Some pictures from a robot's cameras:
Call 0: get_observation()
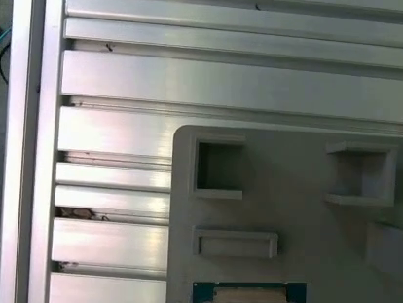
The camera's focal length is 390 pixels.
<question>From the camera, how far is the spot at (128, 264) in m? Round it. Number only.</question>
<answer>0.28</answer>
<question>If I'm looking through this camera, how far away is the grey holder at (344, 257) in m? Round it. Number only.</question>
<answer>0.26</answer>
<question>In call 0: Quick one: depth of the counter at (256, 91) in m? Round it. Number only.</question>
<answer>0.28</answer>
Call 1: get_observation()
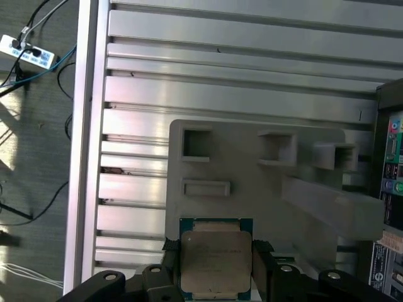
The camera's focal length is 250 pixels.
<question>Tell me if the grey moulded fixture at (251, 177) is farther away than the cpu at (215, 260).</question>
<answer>Yep.</answer>
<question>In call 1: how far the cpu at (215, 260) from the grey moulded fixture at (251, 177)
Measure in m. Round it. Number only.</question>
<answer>0.17</answer>
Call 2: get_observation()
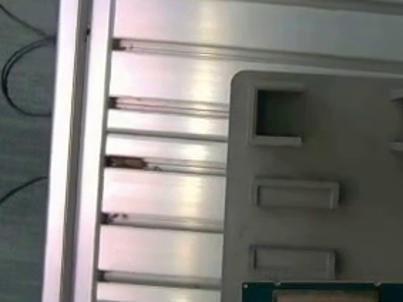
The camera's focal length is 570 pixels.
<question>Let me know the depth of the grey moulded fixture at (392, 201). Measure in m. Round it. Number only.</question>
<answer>0.37</answer>
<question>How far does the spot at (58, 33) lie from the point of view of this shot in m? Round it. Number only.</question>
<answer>0.39</answer>
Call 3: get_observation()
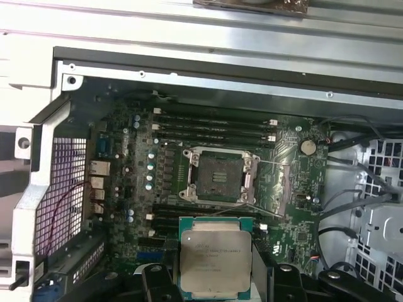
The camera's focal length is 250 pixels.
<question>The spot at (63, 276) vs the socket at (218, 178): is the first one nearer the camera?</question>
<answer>Yep.</answer>
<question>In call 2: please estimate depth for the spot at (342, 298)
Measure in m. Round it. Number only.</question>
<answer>0.15</answer>
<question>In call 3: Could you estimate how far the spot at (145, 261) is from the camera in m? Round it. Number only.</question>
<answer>0.33</answer>
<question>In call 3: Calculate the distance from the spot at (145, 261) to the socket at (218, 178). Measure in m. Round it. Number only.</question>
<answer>0.15</answer>
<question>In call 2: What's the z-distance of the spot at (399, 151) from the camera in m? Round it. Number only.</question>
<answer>0.37</answer>
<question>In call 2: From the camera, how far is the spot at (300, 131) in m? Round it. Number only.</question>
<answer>0.37</answer>
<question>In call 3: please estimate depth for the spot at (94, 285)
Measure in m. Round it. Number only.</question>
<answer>0.10</answer>
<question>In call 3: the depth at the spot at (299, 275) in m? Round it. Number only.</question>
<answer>0.11</answer>
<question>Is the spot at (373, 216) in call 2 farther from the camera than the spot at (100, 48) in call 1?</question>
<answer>Yep.</answer>
